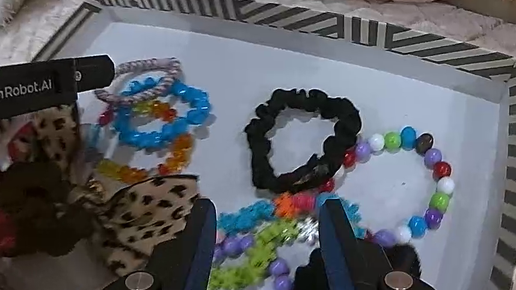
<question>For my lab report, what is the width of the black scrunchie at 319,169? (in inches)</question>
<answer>2 inches</answer>
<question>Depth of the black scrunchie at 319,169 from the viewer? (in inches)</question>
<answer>7 inches</answer>
